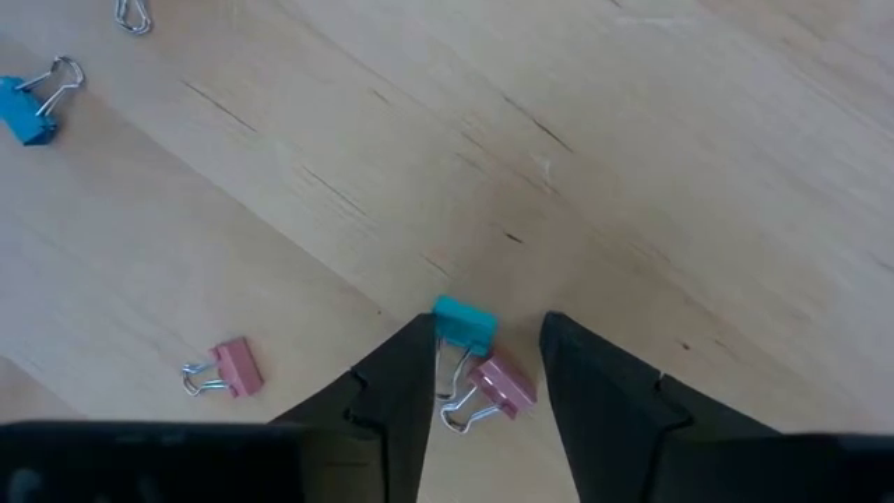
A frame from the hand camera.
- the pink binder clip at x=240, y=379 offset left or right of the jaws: 2.3 in to the left
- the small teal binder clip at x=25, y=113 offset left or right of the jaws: 4.0 in to the left
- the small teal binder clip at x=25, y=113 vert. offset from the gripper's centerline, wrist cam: 2.0 in up
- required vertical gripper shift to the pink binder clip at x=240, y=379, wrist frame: 0.3 in down
